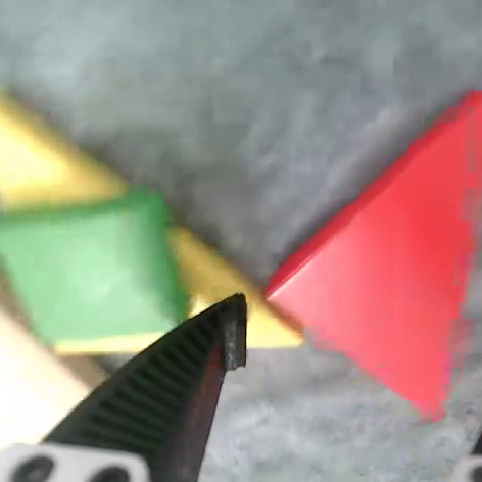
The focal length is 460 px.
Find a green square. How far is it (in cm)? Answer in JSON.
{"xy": [91, 268], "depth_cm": 10.3}
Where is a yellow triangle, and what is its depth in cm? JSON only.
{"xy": [36, 170], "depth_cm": 9.8}
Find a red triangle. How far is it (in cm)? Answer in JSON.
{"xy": [377, 282], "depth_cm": 11.9}
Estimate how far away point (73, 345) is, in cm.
12.0
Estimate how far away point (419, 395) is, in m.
0.144
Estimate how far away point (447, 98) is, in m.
0.099
